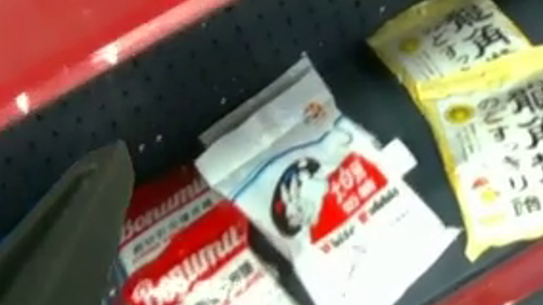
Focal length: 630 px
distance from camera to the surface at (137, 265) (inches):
23.4
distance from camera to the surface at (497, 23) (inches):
24.6
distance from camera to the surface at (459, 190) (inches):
21.3
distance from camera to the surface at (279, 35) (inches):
25.3
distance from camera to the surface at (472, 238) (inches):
20.2
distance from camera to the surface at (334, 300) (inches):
20.5
